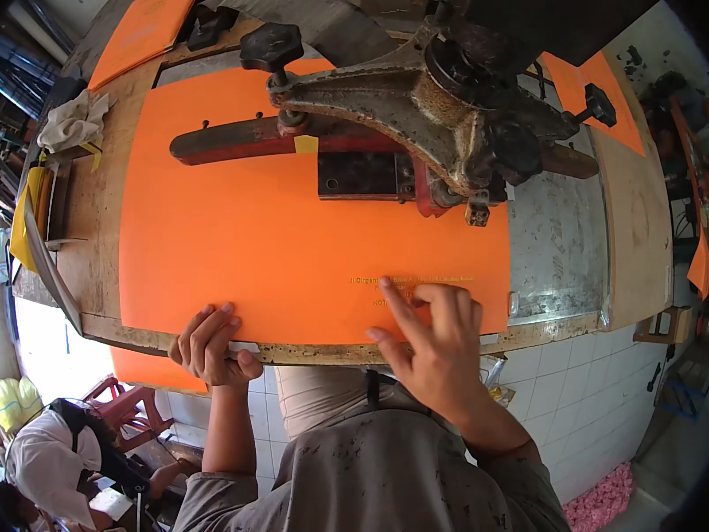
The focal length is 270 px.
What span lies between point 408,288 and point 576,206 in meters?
0.309

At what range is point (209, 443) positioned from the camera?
0.324 m

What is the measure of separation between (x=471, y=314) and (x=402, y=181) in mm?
145

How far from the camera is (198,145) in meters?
0.200

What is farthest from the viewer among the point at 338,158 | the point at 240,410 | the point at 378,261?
the point at 240,410

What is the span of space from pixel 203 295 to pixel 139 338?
0.129 metres

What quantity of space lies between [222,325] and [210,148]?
0.178 metres

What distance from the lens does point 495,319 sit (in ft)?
0.983

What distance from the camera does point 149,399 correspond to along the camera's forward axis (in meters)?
0.934

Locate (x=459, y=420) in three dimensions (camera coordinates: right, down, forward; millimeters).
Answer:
(118, 170, 252)

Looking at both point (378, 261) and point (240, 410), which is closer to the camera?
point (378, 261)

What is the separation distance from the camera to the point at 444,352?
0.759 feet

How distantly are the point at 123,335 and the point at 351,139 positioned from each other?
384mm

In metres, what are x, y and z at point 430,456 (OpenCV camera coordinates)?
(0.100, 0.241, 0.275)

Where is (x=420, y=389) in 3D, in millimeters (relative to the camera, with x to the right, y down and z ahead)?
(66, 121, 245)

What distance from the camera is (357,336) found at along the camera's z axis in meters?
0.292

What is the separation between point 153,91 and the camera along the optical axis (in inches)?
10.51

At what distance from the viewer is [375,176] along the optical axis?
0.812 feet

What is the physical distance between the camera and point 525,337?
30.9 cm

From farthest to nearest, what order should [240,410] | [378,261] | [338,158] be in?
[240,410], [378,261], [338,158]

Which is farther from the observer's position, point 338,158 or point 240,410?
point 240,410

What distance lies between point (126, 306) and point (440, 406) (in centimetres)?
40.3
